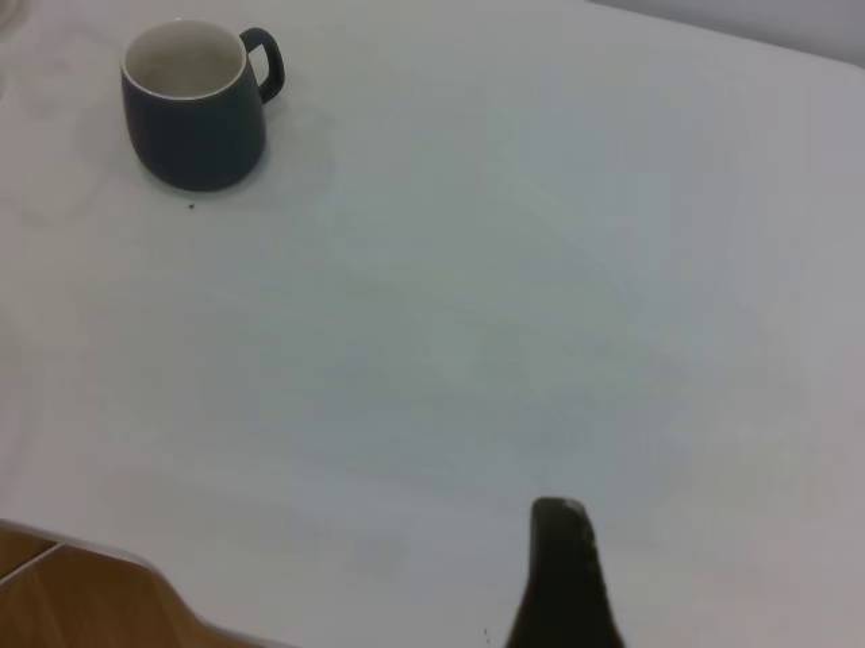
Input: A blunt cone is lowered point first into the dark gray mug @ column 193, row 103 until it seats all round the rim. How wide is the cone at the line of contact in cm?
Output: ~7 centimetres
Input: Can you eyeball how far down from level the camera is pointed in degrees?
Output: ~58°
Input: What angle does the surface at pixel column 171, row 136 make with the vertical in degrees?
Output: ~1°
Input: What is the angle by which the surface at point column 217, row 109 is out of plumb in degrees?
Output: ~5°
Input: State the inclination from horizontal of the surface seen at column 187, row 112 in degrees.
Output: ~86°
